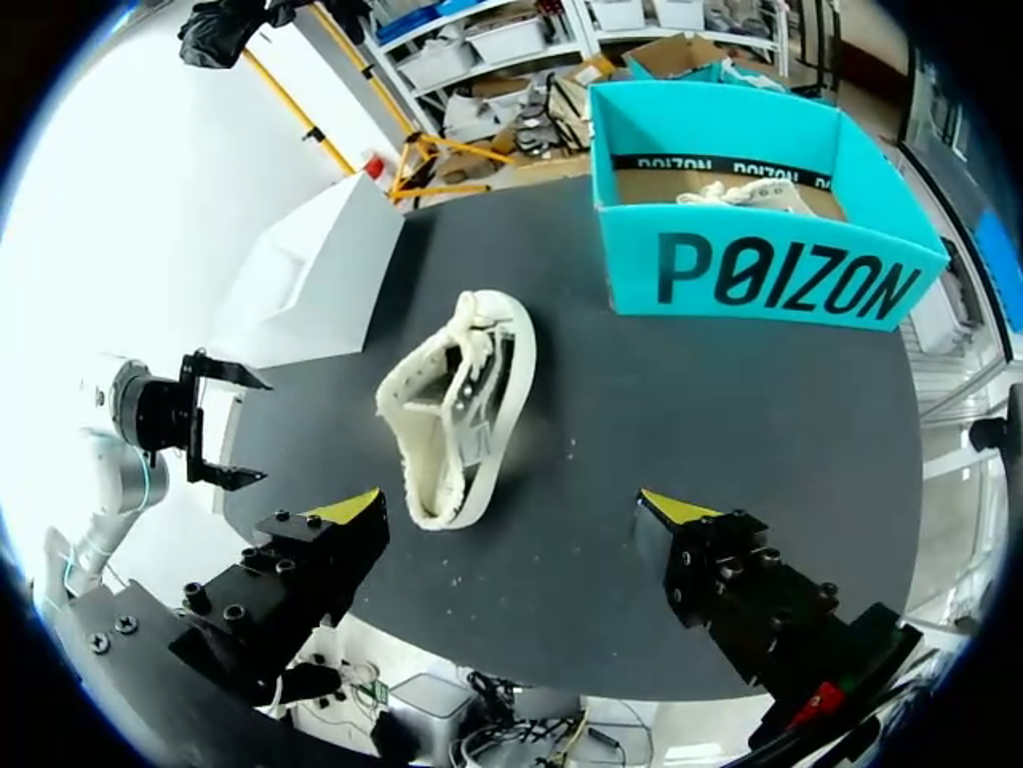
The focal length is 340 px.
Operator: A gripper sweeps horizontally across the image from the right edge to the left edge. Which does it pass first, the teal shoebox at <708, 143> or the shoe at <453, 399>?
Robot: the teal shoebox
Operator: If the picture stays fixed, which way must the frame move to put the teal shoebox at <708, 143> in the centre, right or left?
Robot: right
